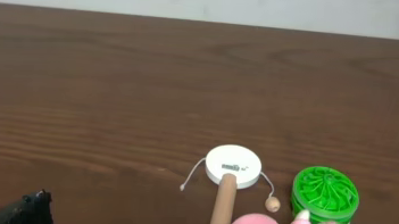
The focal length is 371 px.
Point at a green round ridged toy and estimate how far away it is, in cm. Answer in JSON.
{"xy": [323, 192], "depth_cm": 29.0}
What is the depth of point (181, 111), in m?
0.408
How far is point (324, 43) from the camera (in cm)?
57.6
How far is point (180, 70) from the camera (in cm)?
48.3
